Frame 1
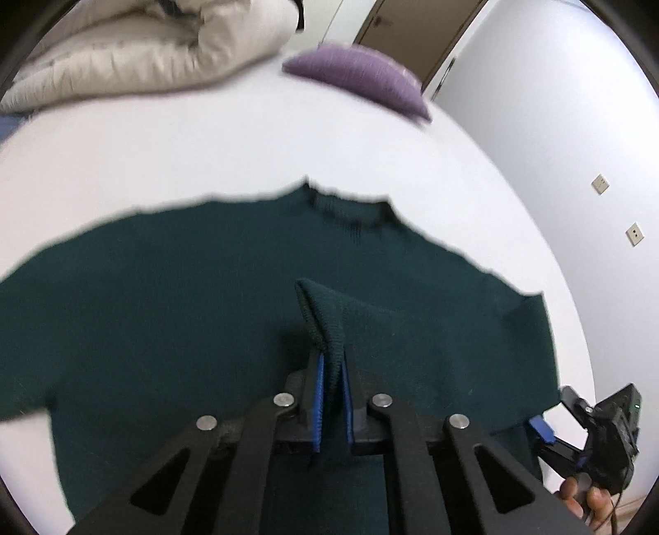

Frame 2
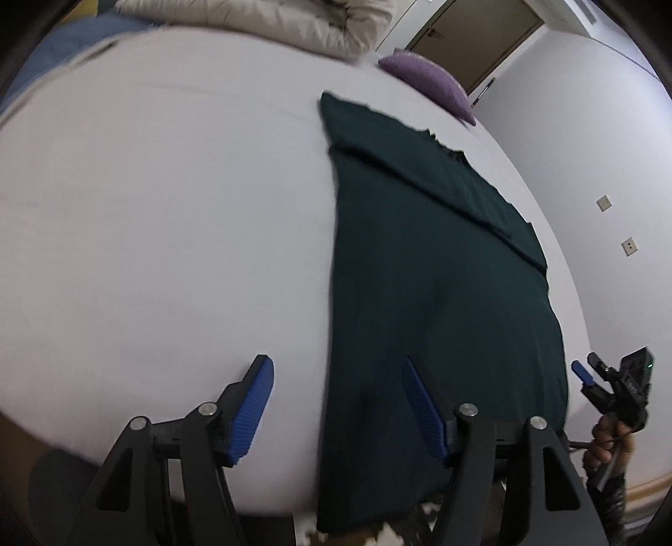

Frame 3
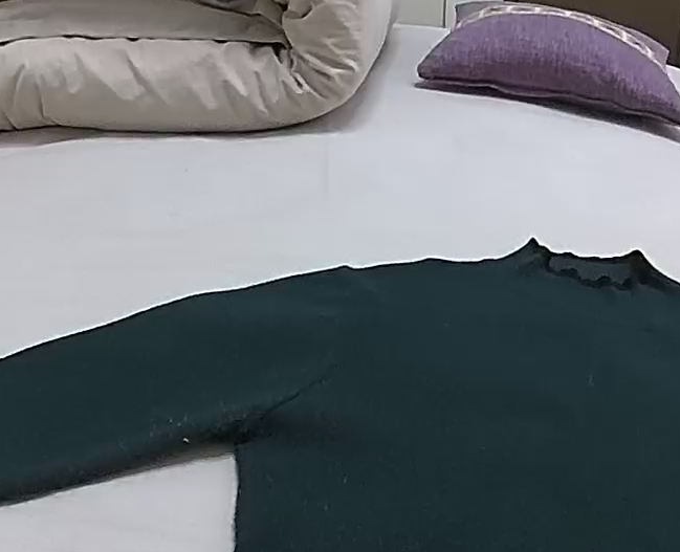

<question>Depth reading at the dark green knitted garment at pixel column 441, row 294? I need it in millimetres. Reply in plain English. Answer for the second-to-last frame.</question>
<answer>Roughly 182 mm.</answer>
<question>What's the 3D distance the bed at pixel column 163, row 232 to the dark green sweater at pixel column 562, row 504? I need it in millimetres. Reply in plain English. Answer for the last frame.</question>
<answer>The distance is about 357 mm.</answer>
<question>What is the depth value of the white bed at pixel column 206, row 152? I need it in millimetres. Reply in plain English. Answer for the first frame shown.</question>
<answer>It's about 219 mm away.</answer>
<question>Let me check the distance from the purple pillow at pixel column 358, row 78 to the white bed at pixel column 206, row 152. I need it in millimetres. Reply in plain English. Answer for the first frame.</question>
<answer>Around 460 mm.</answer>
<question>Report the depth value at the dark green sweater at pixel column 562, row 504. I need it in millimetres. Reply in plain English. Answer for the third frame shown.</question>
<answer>That's 262 mm.</answer>
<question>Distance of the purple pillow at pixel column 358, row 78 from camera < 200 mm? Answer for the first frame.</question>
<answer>no</answer>
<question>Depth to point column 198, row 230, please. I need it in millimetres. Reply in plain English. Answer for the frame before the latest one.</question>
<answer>Around 130 mm.</answer>
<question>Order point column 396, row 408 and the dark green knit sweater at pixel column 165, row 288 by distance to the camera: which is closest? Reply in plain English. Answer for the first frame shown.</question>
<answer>The nearer one is point column 396, row 408.</answer>
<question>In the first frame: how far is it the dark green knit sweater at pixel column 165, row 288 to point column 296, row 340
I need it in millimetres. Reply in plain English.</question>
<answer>About 90 mm.</answer>
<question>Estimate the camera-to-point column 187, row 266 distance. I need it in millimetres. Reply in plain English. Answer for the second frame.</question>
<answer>119 mm, roughly.</answer>
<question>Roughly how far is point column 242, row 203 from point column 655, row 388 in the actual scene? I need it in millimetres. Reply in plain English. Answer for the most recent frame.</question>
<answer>~350 mm</answer>
